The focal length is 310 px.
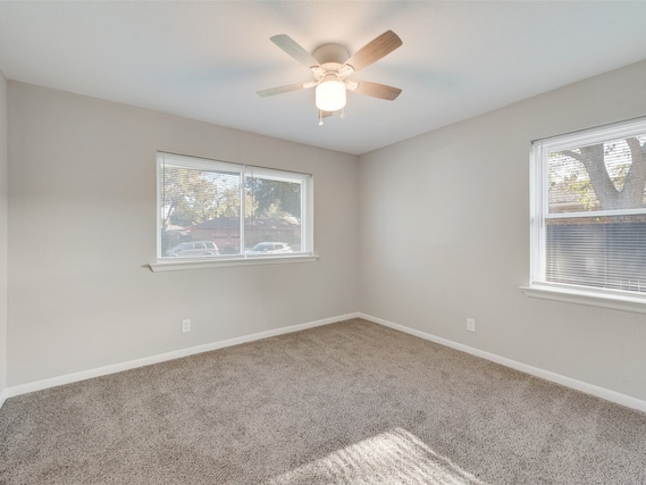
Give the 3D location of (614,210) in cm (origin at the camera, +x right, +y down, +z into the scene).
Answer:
(213, -23, 231)

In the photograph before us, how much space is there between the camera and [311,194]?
395 centimetres

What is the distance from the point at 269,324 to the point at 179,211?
160cm

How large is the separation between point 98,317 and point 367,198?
3289 millimetres

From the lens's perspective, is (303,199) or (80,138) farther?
(303,199)

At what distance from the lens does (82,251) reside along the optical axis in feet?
8.30

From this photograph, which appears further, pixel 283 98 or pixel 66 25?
pixel 283 98

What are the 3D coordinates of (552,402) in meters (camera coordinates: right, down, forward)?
(1.63, 1.14, 2.24)

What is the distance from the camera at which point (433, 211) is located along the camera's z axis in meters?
3.48

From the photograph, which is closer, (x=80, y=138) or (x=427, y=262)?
(x=80, y=138)

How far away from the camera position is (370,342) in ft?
11.3

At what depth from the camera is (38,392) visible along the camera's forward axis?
2.32 metres

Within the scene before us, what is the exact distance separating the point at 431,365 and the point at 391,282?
4.20ft

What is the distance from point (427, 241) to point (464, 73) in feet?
5.83

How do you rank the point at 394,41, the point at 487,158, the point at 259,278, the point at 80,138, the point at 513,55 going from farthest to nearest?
1. the point at 259,278
2. the point at 487,158
3. the point at 80,138
4. the point at 513,55
5. the point at 394,41

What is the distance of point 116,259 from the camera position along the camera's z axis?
2673mm

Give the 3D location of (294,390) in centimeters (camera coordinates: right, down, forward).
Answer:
(-22, 116, 242)

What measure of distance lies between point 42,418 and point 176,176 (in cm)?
211

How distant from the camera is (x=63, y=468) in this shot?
158 centimetres

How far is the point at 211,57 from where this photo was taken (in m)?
2.01

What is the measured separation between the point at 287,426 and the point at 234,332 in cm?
160

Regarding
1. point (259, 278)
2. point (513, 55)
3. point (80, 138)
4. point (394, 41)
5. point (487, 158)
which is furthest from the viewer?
point (259, 278)

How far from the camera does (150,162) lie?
9.30 ft
